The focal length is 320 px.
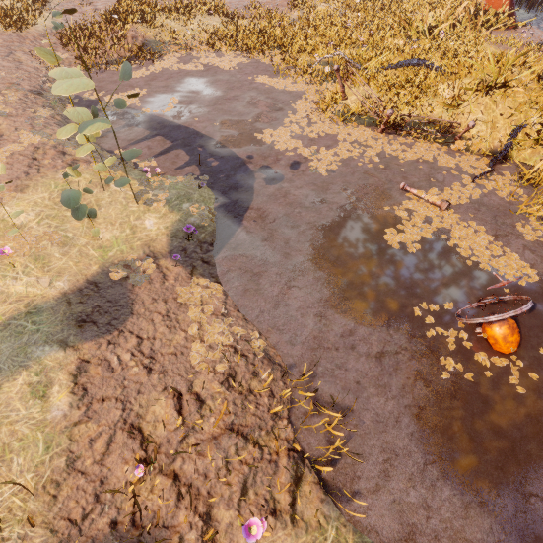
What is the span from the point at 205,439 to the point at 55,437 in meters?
1.66

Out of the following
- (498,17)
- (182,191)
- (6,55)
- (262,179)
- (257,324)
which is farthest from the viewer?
(498,17)

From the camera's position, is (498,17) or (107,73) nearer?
(107,73)

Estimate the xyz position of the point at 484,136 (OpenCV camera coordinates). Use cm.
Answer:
(557, -353, 825)

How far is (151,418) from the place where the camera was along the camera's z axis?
12.6ft

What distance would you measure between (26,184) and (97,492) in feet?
19.1

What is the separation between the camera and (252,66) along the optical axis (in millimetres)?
12101

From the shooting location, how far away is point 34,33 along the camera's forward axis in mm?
11858

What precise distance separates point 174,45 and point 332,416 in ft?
48.4

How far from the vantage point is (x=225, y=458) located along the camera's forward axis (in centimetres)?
354

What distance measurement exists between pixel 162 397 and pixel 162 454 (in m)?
0.66

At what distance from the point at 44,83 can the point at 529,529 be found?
1441cm

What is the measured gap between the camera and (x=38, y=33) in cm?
1196

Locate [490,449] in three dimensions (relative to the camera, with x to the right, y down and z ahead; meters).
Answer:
(2.77, 2.26, 3.95)

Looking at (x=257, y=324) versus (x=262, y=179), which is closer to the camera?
(x=257, y=324)

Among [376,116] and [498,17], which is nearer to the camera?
[376,116]

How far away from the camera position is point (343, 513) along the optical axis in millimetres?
3489

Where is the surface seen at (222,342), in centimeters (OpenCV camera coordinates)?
(-72, 104, 459)

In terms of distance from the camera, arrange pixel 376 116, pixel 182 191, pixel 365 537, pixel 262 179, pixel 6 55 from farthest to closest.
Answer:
pixel 6 55 → pixel 376 116 → pixel 262 179 → pixel 182 191 → pixel 365 537

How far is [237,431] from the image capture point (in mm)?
3793

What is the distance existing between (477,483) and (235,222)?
5503mm

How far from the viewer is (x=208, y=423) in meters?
3.80

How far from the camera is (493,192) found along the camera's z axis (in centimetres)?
748
